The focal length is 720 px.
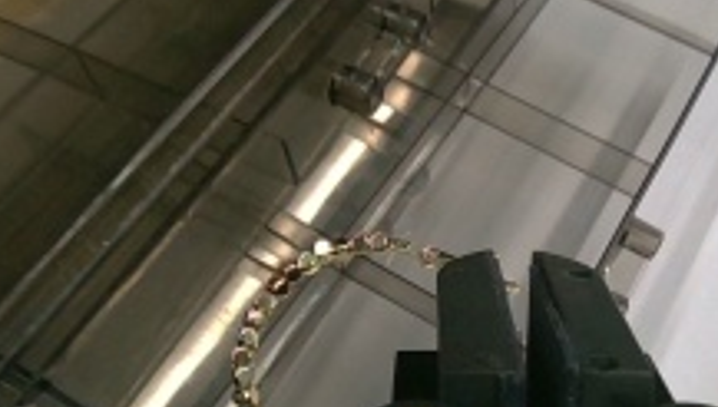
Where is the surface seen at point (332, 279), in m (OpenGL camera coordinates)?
(-0.008, -0.027, -0.253)

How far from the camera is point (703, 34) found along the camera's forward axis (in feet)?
0.81

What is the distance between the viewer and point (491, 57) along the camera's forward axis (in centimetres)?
28.6

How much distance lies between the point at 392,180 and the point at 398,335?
0.176 ft

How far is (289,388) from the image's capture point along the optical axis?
23.8cm

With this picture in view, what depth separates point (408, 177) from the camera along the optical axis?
0.26m

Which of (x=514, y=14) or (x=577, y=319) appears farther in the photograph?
(x=514, y=14)

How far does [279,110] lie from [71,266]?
0.06m

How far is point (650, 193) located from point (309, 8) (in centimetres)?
15.3

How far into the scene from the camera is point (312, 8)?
0.579 ft

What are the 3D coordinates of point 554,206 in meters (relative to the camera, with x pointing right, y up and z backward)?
(0.074, -0.001, -0.264)

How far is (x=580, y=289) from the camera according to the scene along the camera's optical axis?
9.2 cm

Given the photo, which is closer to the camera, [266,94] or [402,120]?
[266,94]

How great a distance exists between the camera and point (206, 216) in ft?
0.53

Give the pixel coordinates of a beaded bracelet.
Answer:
(266, 368)

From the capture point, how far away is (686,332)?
0.749 feet

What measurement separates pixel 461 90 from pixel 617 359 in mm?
212
